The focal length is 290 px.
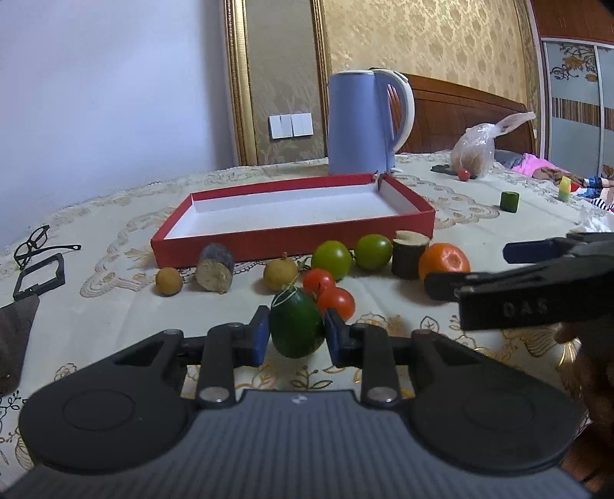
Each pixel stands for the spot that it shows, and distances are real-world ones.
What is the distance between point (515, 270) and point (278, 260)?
7.08 inches

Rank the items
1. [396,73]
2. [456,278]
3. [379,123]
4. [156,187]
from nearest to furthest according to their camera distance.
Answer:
[456,278], [396,73], [379,123], [156,187]

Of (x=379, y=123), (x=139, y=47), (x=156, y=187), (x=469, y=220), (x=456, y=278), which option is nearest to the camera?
(x=456, y=278)

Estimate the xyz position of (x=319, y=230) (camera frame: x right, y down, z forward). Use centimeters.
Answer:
(1.9, -1.2, 27.9)

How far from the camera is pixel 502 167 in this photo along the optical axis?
66.3 cm

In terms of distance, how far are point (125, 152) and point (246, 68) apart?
0.540 m

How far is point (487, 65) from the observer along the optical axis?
1.404m

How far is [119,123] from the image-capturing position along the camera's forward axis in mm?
831

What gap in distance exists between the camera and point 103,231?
1.378 ft

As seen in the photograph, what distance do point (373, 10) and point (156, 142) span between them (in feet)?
3.801

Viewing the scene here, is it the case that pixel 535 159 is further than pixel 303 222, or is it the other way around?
pixel 535 159

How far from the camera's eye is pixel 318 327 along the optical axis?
0.139 meters

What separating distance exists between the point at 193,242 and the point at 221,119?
34.81 inches

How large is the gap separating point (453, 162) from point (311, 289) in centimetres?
55.2

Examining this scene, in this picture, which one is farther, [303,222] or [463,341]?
[303,222]

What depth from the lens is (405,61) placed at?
116.6cm

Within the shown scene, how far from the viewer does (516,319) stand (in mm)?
92

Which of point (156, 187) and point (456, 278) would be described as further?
point (156, 187)

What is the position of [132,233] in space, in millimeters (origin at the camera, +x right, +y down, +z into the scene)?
(-260, -15, 394)

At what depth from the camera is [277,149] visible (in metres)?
1.042

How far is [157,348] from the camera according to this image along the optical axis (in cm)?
8.3

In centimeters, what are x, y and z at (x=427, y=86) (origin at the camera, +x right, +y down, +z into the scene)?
(65.4, -79.6, 119.2)

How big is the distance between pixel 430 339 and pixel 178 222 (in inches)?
13.82
